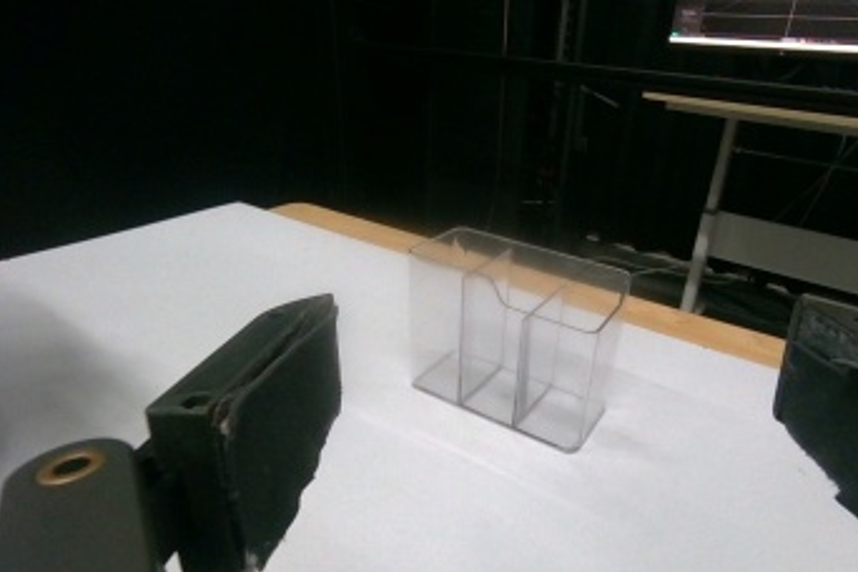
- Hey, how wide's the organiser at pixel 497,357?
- The organiser at pixel 497,357: about 132 mm.
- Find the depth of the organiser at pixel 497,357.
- It's about 332 mm away.
